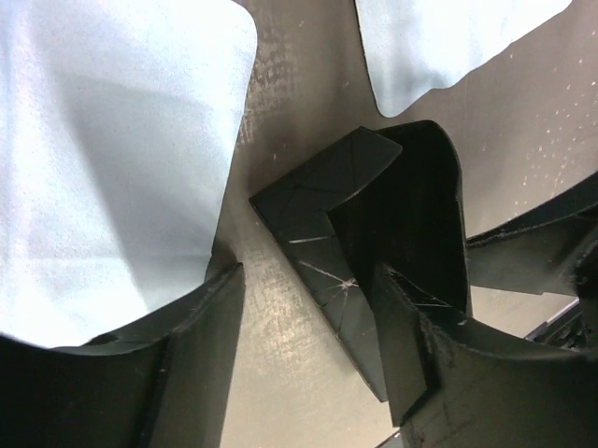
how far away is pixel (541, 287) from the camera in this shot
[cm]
18.0
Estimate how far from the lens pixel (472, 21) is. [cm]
16.0
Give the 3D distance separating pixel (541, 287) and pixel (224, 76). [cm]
17.6
